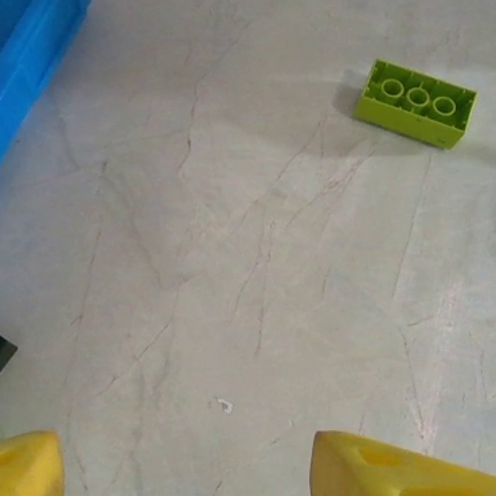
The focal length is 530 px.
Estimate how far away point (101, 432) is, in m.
0.27
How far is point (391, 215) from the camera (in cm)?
31.3
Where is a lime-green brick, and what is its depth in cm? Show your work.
Location: (409, 102)
Edges: (364, 88), (467, 122)
Span in the image = √((467 − 364)² + (122 − 88)²) = 108 px
True span ≈ 6.4 cm
Distance from the camera = focal length × true span / span in the image = 530 × 6.4 / 108 = 31.4 cm
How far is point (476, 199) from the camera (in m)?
0.32
